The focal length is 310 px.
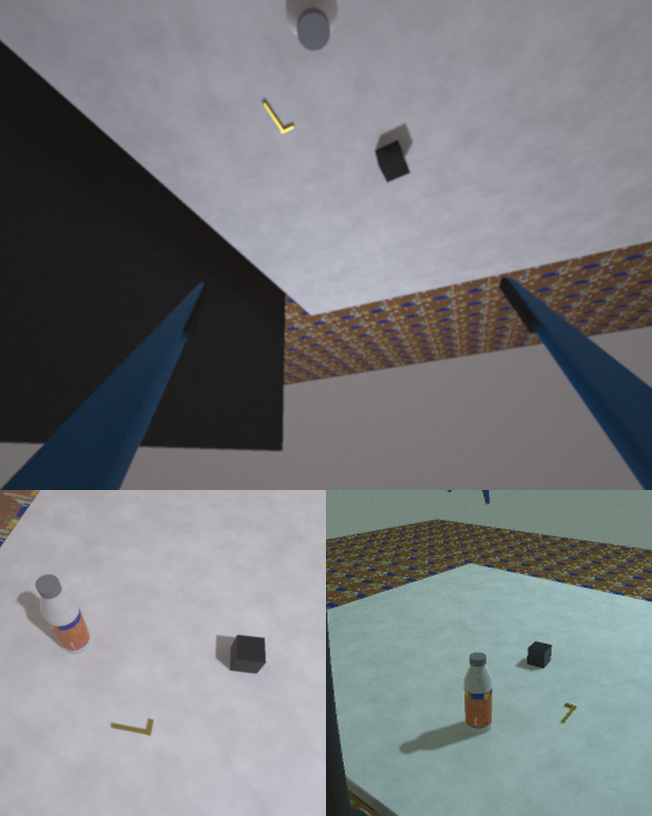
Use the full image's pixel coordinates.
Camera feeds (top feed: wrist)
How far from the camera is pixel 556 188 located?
689 millimetres

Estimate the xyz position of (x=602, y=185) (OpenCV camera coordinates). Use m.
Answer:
(0.619, -0.134, 0.687)

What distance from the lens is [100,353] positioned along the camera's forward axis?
0.53 m

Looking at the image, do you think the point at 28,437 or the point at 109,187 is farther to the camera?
the point at 109,187

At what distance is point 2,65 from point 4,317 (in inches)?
16.01

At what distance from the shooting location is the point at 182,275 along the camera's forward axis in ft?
2.49

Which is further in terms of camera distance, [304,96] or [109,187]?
[109,187]

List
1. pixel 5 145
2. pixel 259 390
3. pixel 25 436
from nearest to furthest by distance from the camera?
pixel 25 436, pixel 5 145, pixel 259 390

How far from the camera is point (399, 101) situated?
1.638ft

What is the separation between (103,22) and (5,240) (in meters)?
0.33

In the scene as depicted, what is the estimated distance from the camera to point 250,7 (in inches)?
15.24

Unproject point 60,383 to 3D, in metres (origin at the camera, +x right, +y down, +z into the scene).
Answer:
(-0.397, 0.206, 0.465)

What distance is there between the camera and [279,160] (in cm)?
57.9

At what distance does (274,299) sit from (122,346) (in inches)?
24.86

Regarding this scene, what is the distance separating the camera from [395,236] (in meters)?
0.80

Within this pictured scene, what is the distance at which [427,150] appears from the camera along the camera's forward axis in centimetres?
58.2

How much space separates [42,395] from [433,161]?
73.8cm
